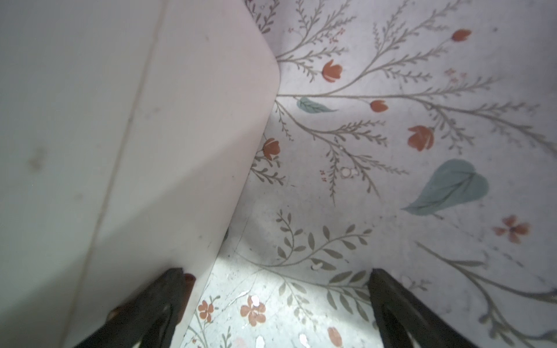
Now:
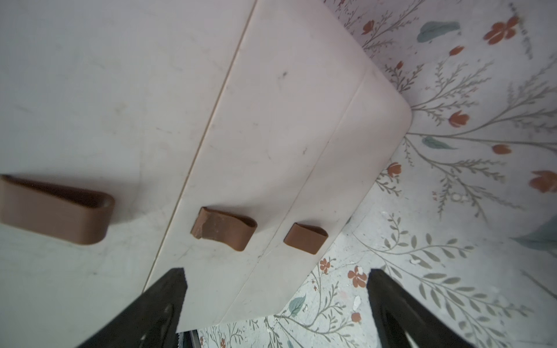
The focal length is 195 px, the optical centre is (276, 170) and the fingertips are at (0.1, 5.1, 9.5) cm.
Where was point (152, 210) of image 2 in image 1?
out of view
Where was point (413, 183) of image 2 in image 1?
[296, 164]
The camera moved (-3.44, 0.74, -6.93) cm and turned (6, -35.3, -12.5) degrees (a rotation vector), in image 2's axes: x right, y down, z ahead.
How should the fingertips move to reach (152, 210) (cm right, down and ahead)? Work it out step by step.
Match in image 1: out of view, so can't triangulate
Depth ≈ 10.6 cm
Right of the camera = (x - centre x) × depth / focal length = (152 - 276) × 10.6 / 195 = -6.7 cm
Down from the camera = (y - centre y) × depth / focal length = (210 - 170) × 10.6 / 195 = 2.2 cm
From the fingertips = (right, down, depth) - fingertips = (-6.7, 2.2, 10.6) - (0.1, 5.1, 9.5) = (-6.8, -2.9, 1.1) cm
Between the fingers? no
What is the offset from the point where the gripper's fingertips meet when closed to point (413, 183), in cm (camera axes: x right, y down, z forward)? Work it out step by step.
Match in image 1: (296, 164)
Lens distortion: small
Without the rotation = (296, 164) rotated by (-6, 35.3, 12.5) degrees = (444, 209)
Shift in x = 444 - 413 = 31 px
Pixels from centre = 444 - 276 = 168 px
Depth = (focal length × move right - pixels from centre × move ahead) / shift = (195 × (-3.44) - 168 × (-6.93)) / 31 = (-670.8 - (-1164.24)) / 31 = 493.44 / 31 = 15.9 cm
Right of the camera = (x - centre x) × depth / focal length = (413 - 276) × 15.9 / 195 = 11.2 cm
Down from the camera = (y - centre y) × depth / focal length = (183 - 170) × 15.9 / 195 = 1.1 cm
From the fingertips = (right, down, depth) - fingertips = (11.2, 1.1, 15.9) - (0.1, 5.1, 9.5) = (11.1, -4.0, 6.4) cm
Between the fingers? no
